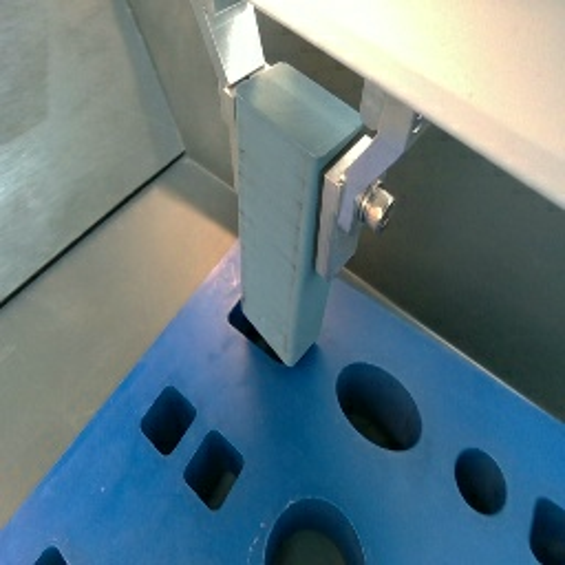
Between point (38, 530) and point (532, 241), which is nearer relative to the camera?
point (38, 530)

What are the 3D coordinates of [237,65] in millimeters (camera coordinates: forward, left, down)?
(123, 14, -58)

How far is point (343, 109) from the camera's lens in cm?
11.8

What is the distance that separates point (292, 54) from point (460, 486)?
0.784ft

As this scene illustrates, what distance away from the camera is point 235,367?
19.2cm

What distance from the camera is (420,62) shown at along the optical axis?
0.232 ft

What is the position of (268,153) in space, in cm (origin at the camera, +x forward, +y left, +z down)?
(12.2, 0.3, -3.4)

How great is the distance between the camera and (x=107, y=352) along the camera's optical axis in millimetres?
258

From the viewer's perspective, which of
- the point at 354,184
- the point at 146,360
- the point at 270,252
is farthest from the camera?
the point at 146,360

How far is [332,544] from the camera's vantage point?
0.190m

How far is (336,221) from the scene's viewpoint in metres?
0.119

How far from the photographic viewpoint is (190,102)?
0.345m

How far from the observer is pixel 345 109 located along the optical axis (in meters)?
0.118

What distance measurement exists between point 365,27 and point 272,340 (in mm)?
126

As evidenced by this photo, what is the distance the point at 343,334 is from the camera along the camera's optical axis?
0.199 m

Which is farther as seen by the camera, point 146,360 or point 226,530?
point 146,360

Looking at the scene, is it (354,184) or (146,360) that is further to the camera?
(146,360)

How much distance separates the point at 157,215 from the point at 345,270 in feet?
0.596

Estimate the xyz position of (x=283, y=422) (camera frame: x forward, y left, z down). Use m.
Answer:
(0.175, -0.004, 0.054)

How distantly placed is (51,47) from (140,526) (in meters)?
0.328

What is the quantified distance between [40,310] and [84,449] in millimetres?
152

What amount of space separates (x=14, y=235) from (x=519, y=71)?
0.351 metres

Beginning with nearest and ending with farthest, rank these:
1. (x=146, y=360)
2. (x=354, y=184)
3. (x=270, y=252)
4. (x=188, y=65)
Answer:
(x=354, y=184), (x=270, y=252), (x=146, y=360), (x=188, y=65)
